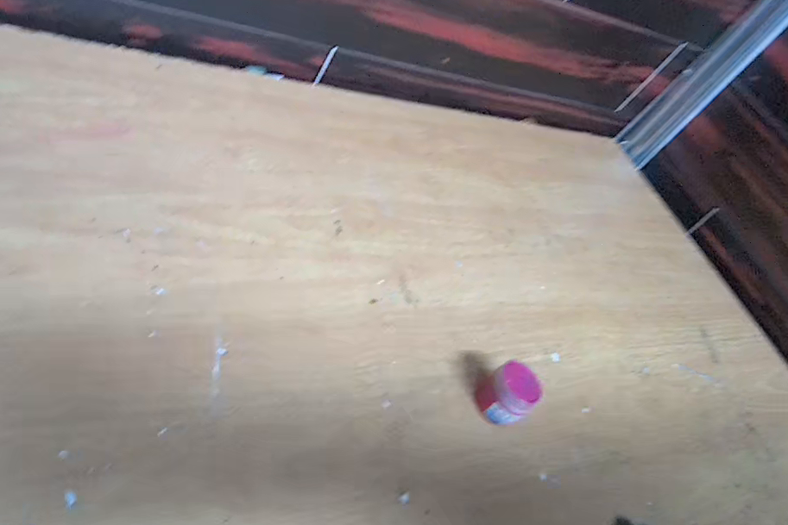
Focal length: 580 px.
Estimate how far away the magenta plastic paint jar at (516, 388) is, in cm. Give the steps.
Physical span ≈ 4.4 cm
Edges: (482, 411), (536, 376)
Span in the image = √((536 - 482)² + (411 - 376)²) = 64 px
Distance from the camera = focal length · physical span / span in the image = 580 · 4.4 / 64 = 39.9 cm
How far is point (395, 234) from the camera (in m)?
0.496
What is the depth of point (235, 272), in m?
0.400
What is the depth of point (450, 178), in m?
0.588
